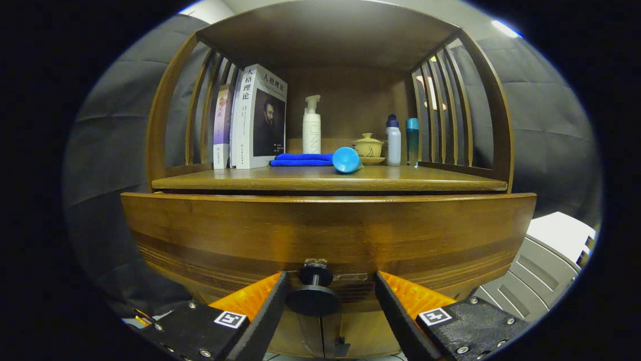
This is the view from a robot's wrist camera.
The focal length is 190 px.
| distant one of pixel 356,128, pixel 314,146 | Pixel 356,128. |
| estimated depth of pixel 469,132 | 25.1 centimetres. |
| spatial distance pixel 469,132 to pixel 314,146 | 33.8 centimetres. |
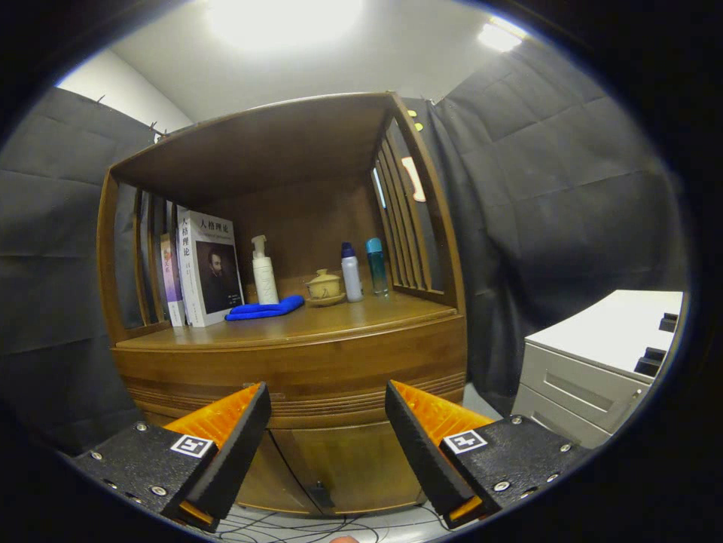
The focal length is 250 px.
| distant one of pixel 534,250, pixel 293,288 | Pixel 534,250. |
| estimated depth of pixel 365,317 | 33.1 centimetres. |
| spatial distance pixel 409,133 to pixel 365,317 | 28.6 centimetres. |
